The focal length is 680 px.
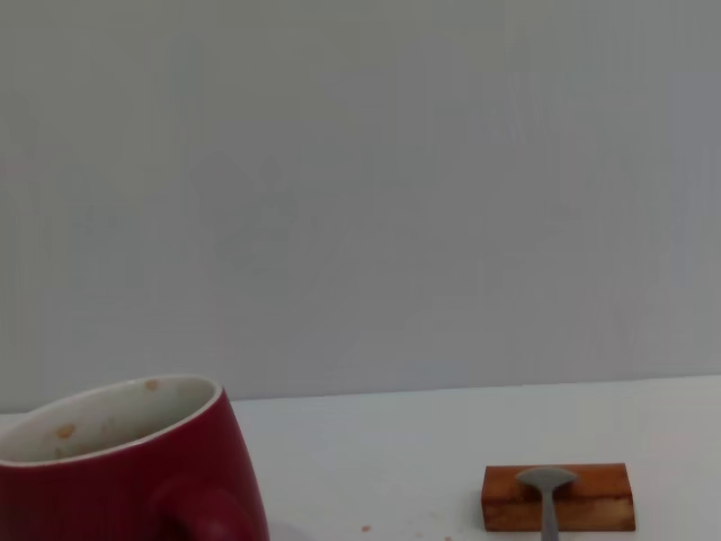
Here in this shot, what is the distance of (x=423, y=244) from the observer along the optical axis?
441 millimetres

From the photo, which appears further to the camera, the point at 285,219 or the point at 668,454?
the point at 285,219

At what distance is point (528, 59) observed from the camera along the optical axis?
0.398 metres

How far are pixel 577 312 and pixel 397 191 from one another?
0.138 meters

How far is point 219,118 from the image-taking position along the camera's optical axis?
0.447m

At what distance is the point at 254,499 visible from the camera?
24.8 cm

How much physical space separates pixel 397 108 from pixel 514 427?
20.3 centimetres

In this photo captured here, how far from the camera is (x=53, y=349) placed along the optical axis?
533 millimetres

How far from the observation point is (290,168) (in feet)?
1.464

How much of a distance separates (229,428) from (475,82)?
26.2cm

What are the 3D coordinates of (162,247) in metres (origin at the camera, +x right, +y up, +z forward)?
(-0.145, 0.018, 0.485)

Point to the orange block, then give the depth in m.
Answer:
(558,498), 0.283 m

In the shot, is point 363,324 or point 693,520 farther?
point 363,324

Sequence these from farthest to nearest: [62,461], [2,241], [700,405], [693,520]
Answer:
[2,241]
[700,405]
[693,520]
[62,461]

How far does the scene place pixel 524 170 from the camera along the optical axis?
1.364 ft

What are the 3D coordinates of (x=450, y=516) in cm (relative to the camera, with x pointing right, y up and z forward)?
(3.7, -11.0, 30.9)

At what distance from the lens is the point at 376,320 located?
1.520 feet

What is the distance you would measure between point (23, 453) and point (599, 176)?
0.330 metres
